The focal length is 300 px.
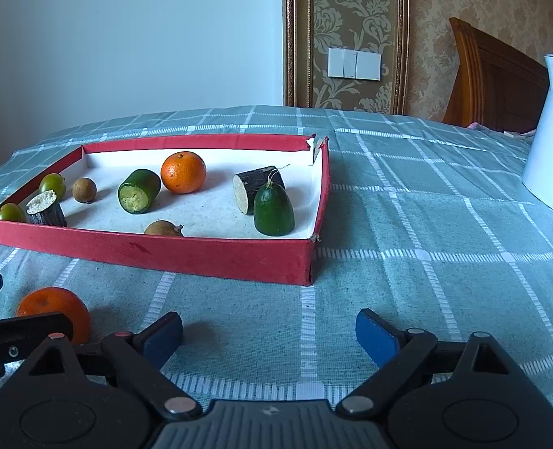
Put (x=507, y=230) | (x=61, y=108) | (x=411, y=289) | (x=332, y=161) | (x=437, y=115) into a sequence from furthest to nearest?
(x=437, y=115) → (x=61, y=108) → (x=332, y=161) → (x=507, y=230) → (x=411, y=289)

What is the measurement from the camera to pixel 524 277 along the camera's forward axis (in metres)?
0.179

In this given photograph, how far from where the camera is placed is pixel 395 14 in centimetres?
70.6

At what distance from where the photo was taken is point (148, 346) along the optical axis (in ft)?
0.301

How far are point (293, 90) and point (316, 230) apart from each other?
717mm

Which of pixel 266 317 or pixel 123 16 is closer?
pixel 266 317

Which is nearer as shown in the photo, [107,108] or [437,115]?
[107,108]

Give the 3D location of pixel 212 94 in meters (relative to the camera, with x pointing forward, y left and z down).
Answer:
(0.819, 0.186, -0.387)

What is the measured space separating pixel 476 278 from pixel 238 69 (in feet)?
2.705

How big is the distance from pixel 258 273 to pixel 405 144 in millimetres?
356

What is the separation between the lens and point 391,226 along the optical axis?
9.23 inches

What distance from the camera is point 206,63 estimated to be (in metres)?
0.765

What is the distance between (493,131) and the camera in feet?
2.844

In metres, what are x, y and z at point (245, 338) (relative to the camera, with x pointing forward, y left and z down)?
(0.147, 0.016, 0.058)

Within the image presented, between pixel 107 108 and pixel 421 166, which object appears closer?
pixel 421 166

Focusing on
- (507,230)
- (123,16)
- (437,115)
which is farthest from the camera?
(437,115)

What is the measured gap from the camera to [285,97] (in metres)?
0.786

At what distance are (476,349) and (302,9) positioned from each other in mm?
849

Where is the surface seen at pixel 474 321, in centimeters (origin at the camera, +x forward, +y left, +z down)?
(15.1, -12.3, 5.8)

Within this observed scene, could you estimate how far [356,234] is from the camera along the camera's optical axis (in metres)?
0.225

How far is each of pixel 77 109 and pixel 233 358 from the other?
0.941 metres

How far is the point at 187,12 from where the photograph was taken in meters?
0.668

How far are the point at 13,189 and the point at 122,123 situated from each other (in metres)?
0.310
